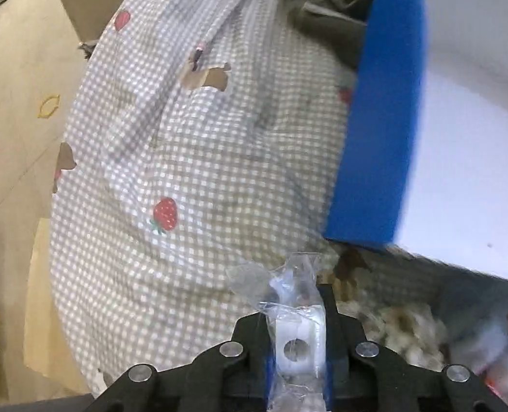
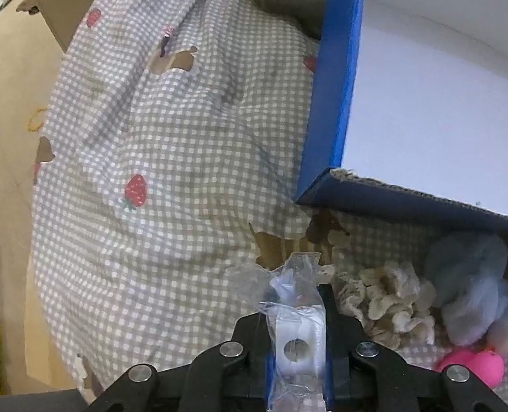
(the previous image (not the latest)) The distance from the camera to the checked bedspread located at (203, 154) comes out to 0.23 m.
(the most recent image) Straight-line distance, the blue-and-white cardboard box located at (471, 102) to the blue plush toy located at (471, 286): 0.19 m.
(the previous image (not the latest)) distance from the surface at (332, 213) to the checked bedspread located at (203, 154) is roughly 0.11 m
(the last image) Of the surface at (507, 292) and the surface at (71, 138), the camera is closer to the surface at (507, 292).
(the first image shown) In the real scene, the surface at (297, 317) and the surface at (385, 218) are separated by 0.06 m, point to point.
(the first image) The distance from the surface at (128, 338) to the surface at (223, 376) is 0.15 m.
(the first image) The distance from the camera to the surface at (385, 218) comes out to 0.11 m.
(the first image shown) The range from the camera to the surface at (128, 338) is 0.18 m.
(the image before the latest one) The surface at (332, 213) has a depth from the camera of 0.20 m.
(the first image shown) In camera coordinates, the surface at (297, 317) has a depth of 0.09 m.
